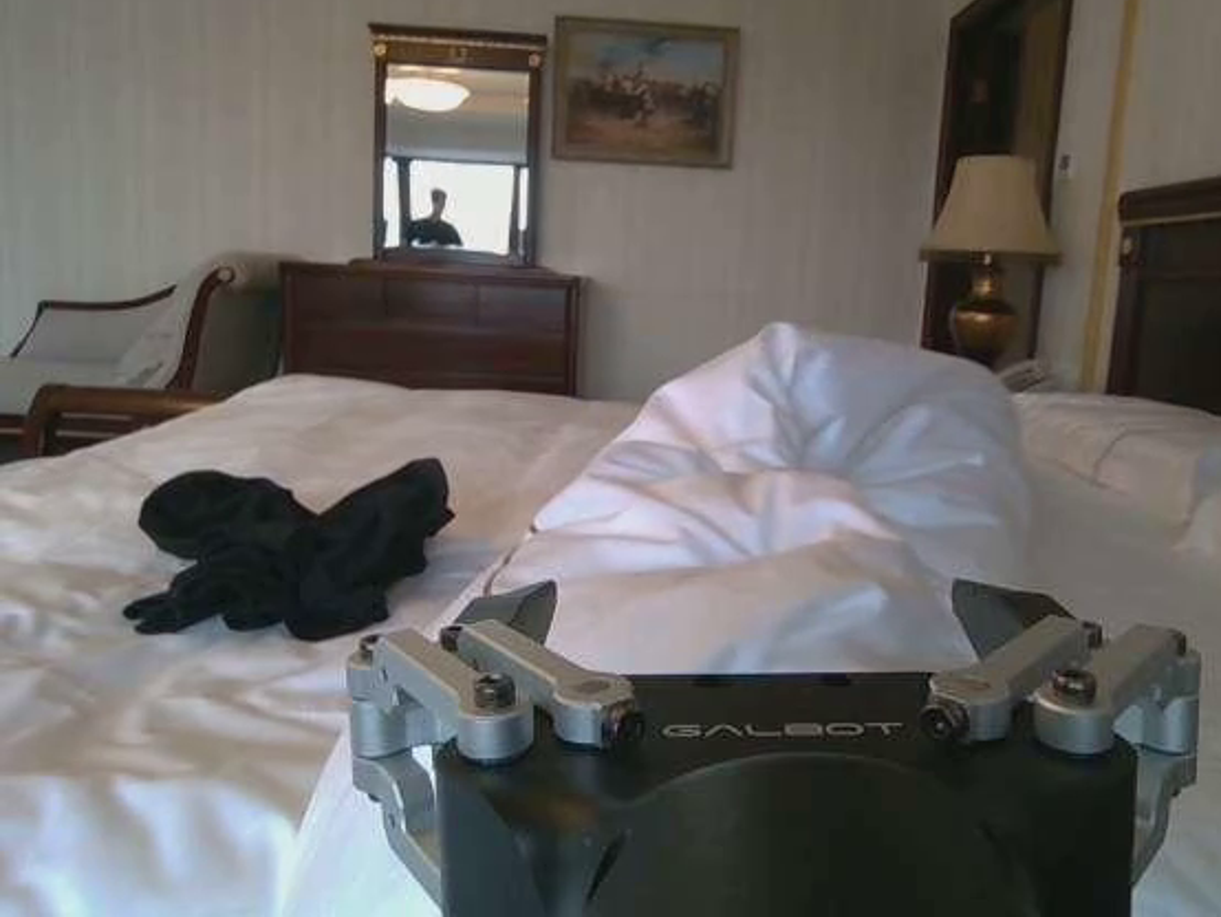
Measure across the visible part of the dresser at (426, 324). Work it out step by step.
Real span: about 113.9 cm
Edge pixels: (284, 317), (577, 333)
Span in pixels = sqrt((577 - 284)^2 + (333 - 317)^2) = 293 px
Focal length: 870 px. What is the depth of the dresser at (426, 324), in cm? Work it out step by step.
Distance = focal length * real span / span in pixels = 870 * 113.9 / 293 = 338.2 cm
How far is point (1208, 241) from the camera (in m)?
1.94
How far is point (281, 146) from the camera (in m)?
3.74
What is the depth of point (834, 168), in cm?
393.4
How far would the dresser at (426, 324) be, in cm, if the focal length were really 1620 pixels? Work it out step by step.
Distance = focal length * real span / span in pixels = 1620 * 113.9 / 293 = 629.8 cm
